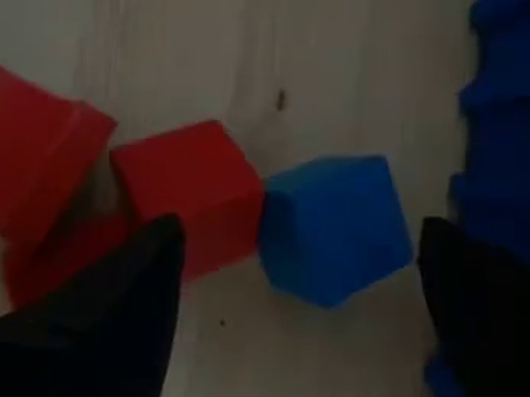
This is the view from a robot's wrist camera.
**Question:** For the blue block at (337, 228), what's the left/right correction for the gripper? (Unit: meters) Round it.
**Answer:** right by 0.01

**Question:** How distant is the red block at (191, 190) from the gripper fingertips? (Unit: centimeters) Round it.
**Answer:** 3

